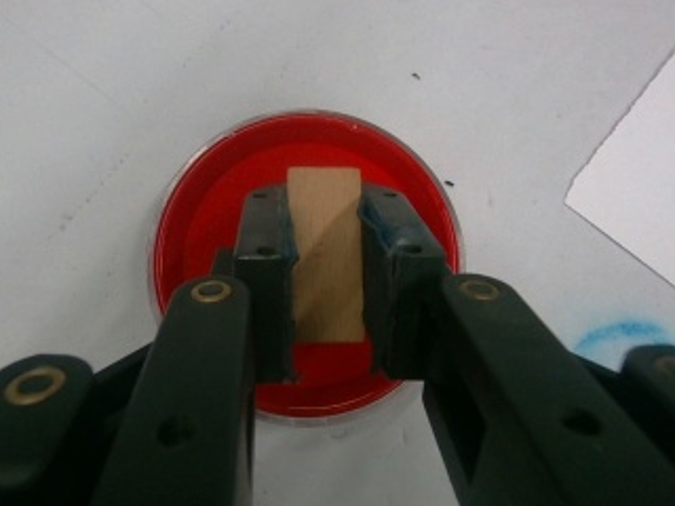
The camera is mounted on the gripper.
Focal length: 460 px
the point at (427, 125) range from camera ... 0.14 m
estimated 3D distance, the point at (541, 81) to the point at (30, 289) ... 0.16 m
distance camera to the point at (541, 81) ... 0.14 m
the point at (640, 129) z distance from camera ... 0.14 m
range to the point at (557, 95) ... 0.14 m
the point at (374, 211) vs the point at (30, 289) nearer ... the point at (374, 211)
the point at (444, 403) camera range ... 0.08 m
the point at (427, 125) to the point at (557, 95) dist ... 0.04 m
